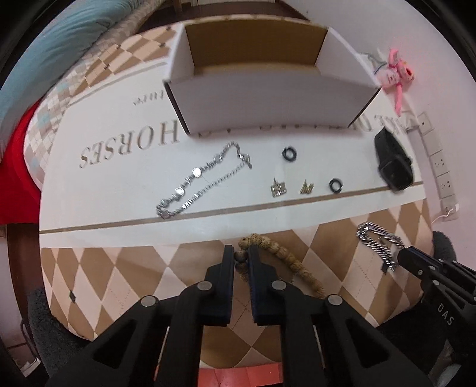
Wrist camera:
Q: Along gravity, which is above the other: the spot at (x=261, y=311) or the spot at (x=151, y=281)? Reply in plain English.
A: The spot at (x=261, y=311) is higher.
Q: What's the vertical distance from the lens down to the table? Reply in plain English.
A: It's 14.8 centimetres up.
